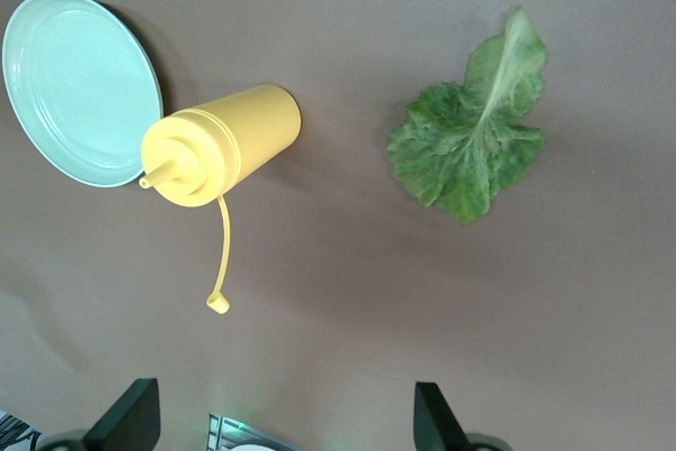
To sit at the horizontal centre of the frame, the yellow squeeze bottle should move right.
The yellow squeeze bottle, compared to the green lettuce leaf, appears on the left side in the image.
